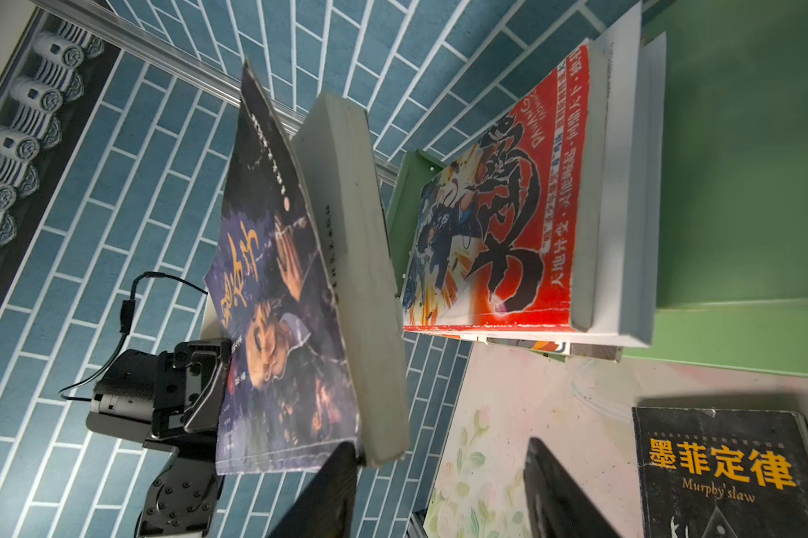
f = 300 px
The red-covered top book at (x=500, y=222), as compared with the purple book at (x=284, y=303), is found further to the right in the image.
the on-screen vertical direction for getting the purple book at (x=284, y=303) to the red-covered top book at (x=500, y=222) is up
